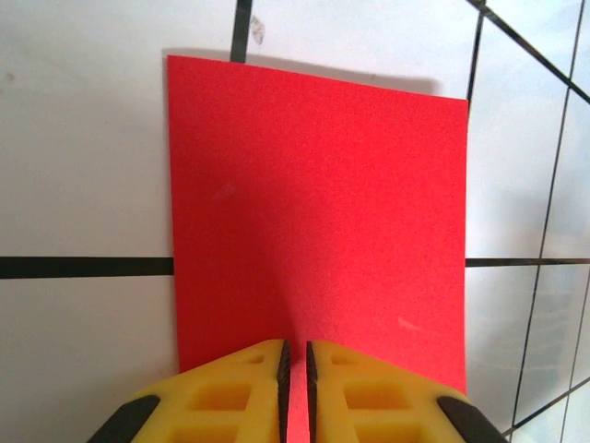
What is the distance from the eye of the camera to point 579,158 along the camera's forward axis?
8.83 inches

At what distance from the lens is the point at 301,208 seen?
3.78 inches

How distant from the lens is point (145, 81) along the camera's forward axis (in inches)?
2.83

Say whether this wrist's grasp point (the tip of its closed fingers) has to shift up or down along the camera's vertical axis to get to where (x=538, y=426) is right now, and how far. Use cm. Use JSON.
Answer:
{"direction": "down", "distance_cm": 10.1}

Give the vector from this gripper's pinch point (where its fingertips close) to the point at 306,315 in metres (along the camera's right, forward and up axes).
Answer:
(0.002, 0.006, 0.009)

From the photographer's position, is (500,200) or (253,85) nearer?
(253,85)

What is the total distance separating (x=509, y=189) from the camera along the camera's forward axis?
0.172 meters

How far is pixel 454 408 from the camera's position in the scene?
61 mm

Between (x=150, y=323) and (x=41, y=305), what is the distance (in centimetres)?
2.1

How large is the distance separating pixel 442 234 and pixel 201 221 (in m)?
0.086

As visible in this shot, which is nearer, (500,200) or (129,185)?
(129,185)

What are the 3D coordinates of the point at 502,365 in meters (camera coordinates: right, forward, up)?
(0.112, 0.193, -0.076)

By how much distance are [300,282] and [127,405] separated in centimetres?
5.0

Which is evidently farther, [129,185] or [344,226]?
[344,226]

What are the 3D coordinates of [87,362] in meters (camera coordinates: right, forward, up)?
(-0.041, 0.072, -0.028)

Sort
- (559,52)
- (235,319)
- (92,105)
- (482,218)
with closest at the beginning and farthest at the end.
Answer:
1. (92,105)
2. (235,319)
3. (482,218)
4. (559,52)

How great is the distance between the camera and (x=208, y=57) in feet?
0.258

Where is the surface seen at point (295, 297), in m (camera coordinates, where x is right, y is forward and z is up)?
(0.001, 0.098, -0.020)

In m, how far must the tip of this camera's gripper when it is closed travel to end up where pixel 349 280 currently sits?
0.027

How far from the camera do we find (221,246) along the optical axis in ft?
0.279

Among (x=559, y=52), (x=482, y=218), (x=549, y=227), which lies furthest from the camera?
(x=549, y=227)

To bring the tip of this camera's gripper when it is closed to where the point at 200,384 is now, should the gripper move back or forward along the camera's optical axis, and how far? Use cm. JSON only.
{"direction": "back", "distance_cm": 2.3}

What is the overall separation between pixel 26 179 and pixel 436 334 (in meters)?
0.126

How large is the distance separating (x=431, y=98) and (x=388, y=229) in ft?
0.150

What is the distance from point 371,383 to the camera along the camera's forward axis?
2.82 inches

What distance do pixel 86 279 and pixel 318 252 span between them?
0.056 m

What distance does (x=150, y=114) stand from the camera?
0.241ft
